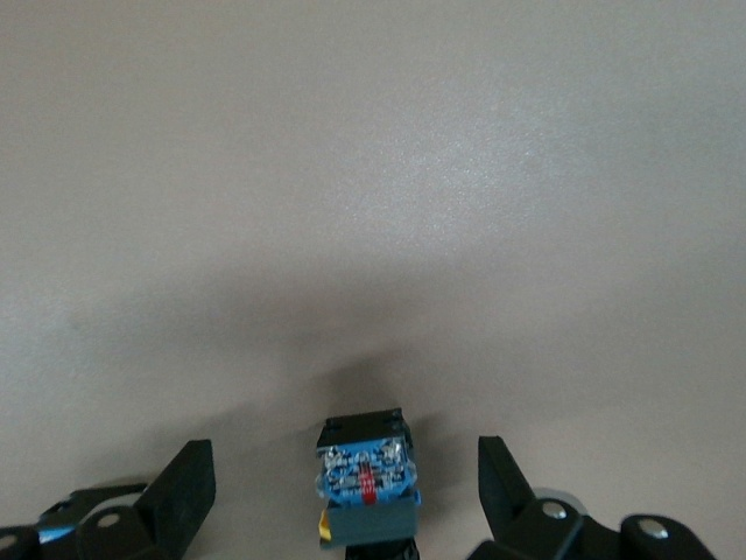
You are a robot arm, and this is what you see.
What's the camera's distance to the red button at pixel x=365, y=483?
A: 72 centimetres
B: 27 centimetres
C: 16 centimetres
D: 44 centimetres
C
